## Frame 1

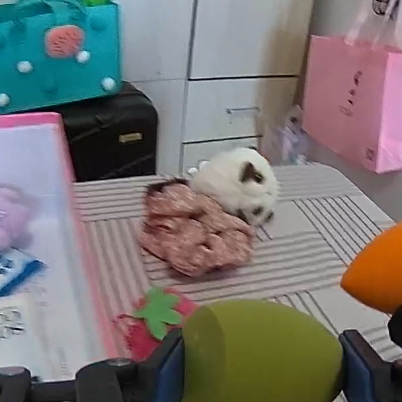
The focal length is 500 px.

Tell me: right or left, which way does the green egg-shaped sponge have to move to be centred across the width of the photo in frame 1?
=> Left
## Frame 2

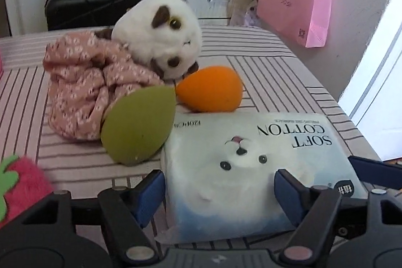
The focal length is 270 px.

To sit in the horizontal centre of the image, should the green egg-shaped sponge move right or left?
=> Right
